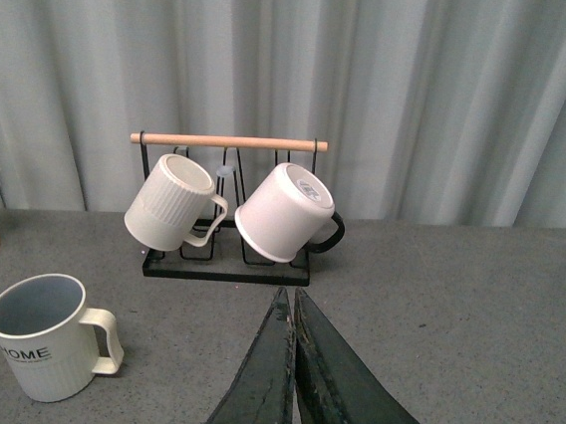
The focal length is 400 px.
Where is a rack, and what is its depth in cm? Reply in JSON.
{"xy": [219, 262], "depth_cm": 56.6}
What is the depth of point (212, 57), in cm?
56.3
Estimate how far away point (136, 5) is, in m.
0.524
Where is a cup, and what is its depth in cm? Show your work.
Position in the image: (40, 321)
Edges: (27, 278), (86, 385)
Size in pixels = sqrt((86 - 27)**2 + (385 - 278)**2) = 122 px
True size ~ 11.9 cm
Distance from the camera = focal length * true size / size in pixels = 400 * 11.9 / 122 = 39.0 cm
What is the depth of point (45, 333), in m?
0.326
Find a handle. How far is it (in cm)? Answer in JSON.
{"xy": [102, 318], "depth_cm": 35.8}
